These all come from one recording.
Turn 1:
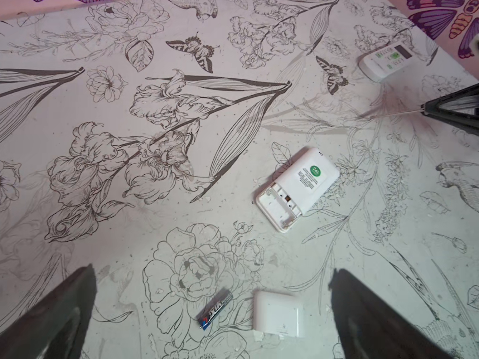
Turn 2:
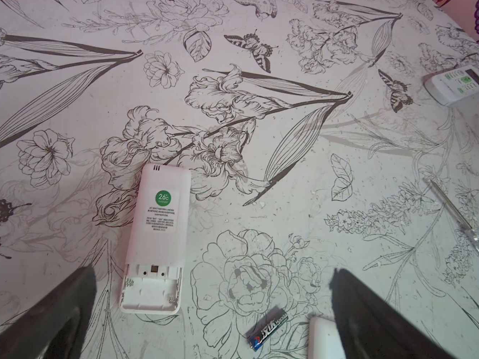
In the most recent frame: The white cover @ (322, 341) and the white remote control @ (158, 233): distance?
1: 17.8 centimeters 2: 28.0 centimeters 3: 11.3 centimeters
1: 17.8 centimeters

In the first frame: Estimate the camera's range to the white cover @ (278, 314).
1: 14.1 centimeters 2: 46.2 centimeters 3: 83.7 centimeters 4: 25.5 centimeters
4: 25.5 centimeters

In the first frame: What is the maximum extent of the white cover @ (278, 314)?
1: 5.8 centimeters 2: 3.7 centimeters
1: 5.8 centimeters

